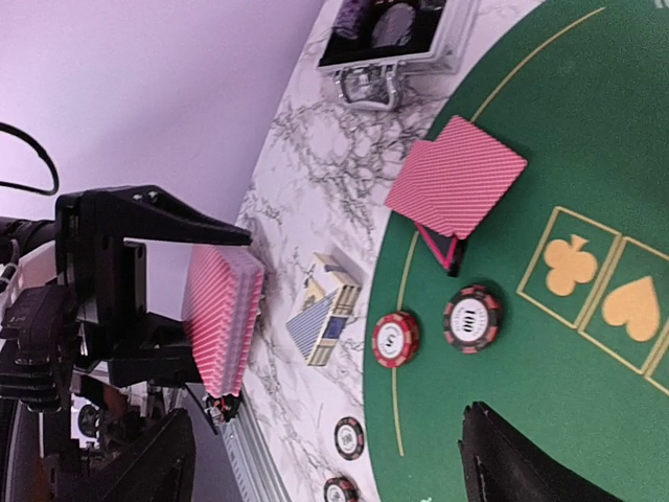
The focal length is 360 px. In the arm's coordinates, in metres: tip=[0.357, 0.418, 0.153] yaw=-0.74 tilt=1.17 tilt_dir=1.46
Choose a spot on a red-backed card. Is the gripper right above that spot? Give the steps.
Red-backed card: pixel (454, 178)
Spot straight below the gripper: (530, 393)
Offset right in the picture ≈ -0.025 m
Offset up in the picture ≈ 0.144 m
Picture right, in the arm's axes = (cos(yaw), sin(yaw)) = (cos(-0.74), sin(-0.74)) = (0.738, -0.674)
Picture up, in the arm's axes = (-sin(yaw), cos(yaw)) = (0.674, 0.738)
Move = offset right × picture right + offset up × picture up = -0.025 × (0.738, -0.674) + 0.144 × (0.674, 0.738) = (0.079, 0.123) m
Goal = tip + move = (0.357, 0.418) + (0.079, 0.123) = (0.436, 0.541) m
Length of the move = √(0.079² + 0.123²) = 0.146 m
Lined up (within 0.02 m)? 0.146 ≥ 0.02, so no
